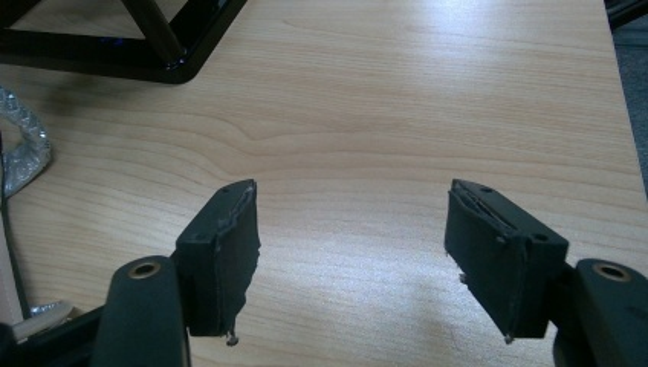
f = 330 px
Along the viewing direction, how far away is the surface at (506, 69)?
Depth: 8 in.
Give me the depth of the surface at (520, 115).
It's roughly 7 in from the lens.
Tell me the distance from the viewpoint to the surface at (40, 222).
Close to 7 in.
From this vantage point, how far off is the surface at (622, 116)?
7 in, roughly.
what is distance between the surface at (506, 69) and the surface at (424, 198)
Just about 4 in.
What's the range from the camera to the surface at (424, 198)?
Approximately 6 in.
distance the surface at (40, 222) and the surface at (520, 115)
I get 11 in.
